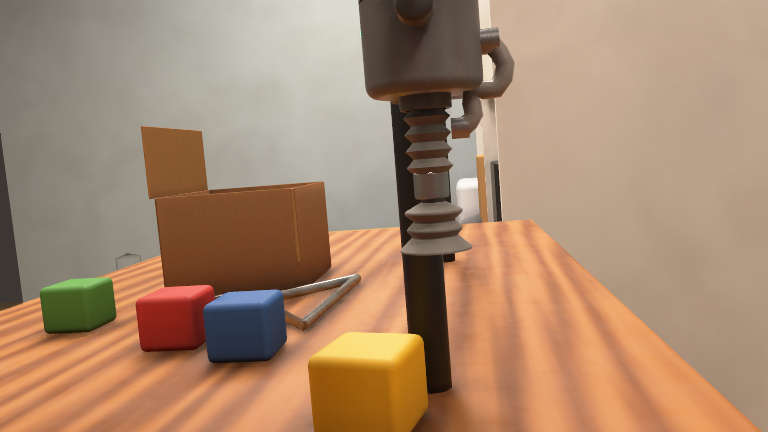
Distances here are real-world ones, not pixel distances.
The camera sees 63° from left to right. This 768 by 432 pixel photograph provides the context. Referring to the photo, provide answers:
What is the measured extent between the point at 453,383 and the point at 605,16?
1358mm

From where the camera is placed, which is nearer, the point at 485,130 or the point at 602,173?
the point at 602,173

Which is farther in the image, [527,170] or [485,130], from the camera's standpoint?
[485,130]

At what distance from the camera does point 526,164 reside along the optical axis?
62.98 inches

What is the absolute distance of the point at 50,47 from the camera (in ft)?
12.688

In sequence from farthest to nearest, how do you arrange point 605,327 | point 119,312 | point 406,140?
point 119,312 > point 605,327 > point 406,140

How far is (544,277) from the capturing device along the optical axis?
752mm

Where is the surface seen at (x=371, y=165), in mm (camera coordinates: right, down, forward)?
(-74, -298, 3709)

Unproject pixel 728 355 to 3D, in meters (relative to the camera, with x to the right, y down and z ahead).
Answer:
(0.870, 0.352, 1.589)

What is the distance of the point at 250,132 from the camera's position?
377.4 cm

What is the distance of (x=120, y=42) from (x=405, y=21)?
4.088 metres

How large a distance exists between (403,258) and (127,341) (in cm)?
33.9

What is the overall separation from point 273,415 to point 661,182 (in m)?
1.408

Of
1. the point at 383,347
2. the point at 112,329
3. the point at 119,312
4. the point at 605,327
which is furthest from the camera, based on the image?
the point at 119,312

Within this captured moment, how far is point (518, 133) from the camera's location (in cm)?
159.4

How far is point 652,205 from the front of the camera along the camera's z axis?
1574 millimetres

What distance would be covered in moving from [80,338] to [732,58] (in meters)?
1.533

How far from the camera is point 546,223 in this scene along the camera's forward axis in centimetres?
160.9

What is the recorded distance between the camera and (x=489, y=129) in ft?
8.264

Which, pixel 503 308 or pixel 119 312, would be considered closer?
pixel 503 308

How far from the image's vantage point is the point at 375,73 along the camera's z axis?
202 millimetres

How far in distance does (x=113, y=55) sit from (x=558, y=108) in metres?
3.146

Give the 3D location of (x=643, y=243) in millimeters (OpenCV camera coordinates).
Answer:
(654, 69, 1586)
